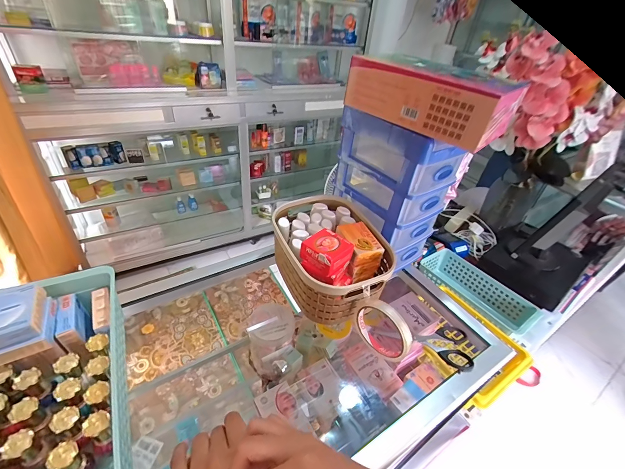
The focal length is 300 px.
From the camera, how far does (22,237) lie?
101.0cm

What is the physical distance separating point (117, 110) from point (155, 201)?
57.8 centimetres

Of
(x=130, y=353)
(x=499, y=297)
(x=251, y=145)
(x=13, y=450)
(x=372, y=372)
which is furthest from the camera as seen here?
(x=251, y=145)

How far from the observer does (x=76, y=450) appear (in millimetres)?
273

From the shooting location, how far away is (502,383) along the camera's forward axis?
60.8 centimetres

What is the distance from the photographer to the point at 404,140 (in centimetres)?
43.5

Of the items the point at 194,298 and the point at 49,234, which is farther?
the point at 194,298

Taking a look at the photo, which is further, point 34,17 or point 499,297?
point 34,17

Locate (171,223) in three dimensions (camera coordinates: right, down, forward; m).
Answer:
(-0.956, -0.077, 2.000)

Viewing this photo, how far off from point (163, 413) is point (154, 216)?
1.123 metres

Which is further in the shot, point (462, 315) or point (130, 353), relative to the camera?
point (130, 353)

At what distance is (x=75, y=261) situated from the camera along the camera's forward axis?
150.1cm

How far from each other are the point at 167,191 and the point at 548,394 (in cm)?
221.4

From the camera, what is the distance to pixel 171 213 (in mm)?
1911

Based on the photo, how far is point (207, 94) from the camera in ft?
5.336

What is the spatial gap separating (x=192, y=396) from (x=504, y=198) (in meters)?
1.484

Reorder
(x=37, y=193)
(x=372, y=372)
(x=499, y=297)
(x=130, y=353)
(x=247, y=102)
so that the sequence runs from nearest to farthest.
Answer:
(x=372, y=372), (x=499, y=297), (x=37, y=193), (x=130, y=353), (x=247, y=102)

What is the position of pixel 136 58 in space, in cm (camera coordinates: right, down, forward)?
(-92.1, -91.9, 154.9)

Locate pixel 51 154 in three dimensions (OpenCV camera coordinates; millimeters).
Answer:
(-1375, -423, 1563)

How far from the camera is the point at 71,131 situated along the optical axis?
143.4cm

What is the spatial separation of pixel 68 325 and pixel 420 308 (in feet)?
1.796

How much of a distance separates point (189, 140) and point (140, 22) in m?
0.540

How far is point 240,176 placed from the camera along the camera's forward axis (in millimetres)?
1820
